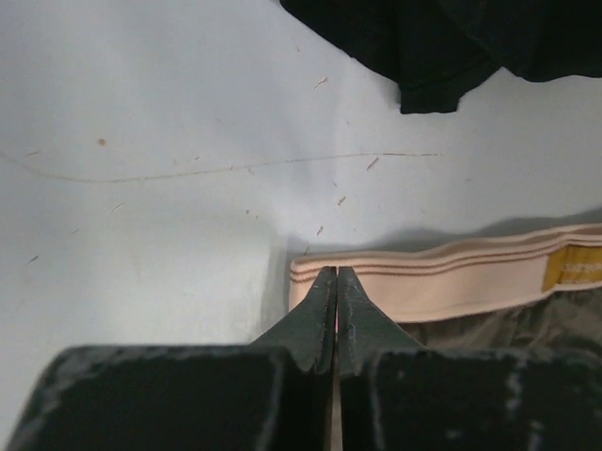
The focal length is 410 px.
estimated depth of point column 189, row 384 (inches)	1.3
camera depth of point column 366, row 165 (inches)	6.3
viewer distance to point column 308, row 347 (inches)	3.0
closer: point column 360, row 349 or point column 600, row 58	point column 360, row 349
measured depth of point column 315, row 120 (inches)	5.8
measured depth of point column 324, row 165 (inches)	6.2
